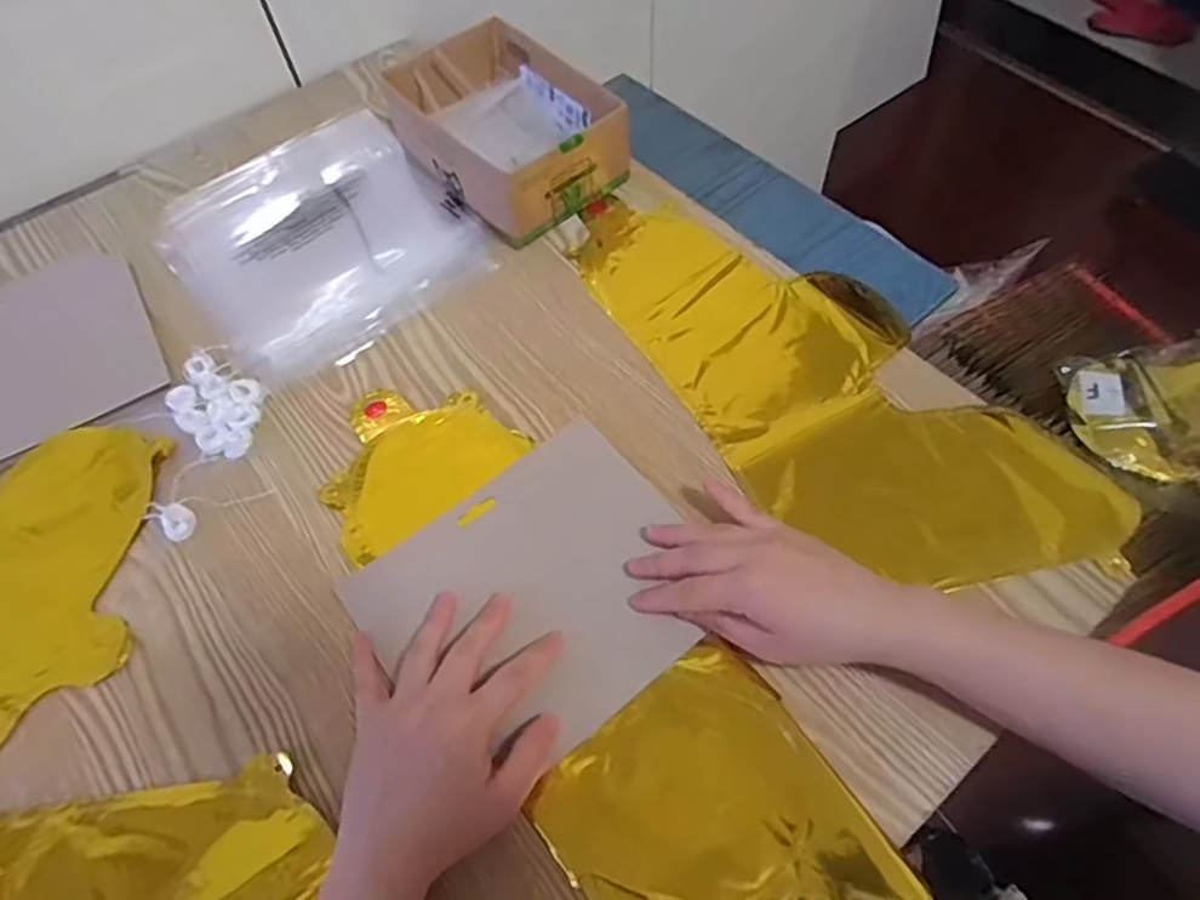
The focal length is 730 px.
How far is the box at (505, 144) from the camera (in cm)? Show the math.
Opposite edges: (434, 46), (591, 202)
Actual size ≈ 18.4 cm
Size in pixels = √((591 − 434)² + (202 − 46)²) = 221 px
Depth = focal length × actual size ÷ size in pixels = 730 × 18.4 ÷ 221 = 60.8 cm
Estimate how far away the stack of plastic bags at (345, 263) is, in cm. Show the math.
Opposite edges: (207, 316), (425, 175)
Actual size ≈ 21.7 cm
Size in pixels = √((425 − 207)² + (316 − 175)²) = 260 px
Depth = focal length × actual size ÷ size in pixels = 730 × 21.7 ÷ 260 = 60.9 cm
